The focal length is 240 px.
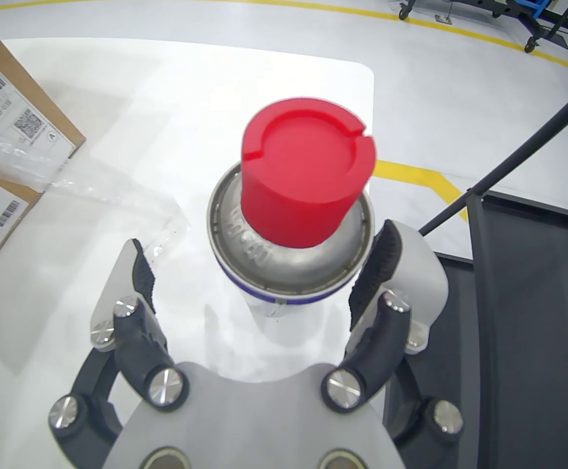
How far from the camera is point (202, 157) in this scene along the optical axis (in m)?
0.281

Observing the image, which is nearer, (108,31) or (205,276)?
(205,276)

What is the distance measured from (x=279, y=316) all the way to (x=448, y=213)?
0.607m

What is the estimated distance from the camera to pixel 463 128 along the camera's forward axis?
1.229m

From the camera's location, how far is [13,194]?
223 millimetres

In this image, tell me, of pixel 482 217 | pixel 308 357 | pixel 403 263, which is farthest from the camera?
pixel 482 217

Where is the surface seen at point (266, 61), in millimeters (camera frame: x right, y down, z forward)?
(-28, -277, 356)

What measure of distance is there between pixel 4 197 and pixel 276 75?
381 millimetres

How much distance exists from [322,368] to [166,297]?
8.06 inches

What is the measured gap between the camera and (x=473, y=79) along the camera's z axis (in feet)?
4.566

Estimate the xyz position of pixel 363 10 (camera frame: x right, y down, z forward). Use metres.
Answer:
(0.603, -1.669, 1.632)

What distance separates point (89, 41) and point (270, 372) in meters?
0.620

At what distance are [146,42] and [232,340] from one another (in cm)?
50.5

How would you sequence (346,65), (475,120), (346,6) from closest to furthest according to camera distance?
(346,65)
(475,120)
(346,6)

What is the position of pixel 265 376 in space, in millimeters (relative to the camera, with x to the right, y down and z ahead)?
(-17, 124, 205)

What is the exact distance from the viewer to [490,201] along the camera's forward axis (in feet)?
1.775

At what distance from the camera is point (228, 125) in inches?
11.89

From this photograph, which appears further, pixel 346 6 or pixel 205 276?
pixel 346 6

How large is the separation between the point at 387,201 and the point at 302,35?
126.6cm

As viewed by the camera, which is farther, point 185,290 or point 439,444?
point 185,290

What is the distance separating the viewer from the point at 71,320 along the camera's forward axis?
0.210m

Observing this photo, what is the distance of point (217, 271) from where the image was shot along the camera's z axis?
0.234 meters

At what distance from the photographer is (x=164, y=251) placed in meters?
0.238
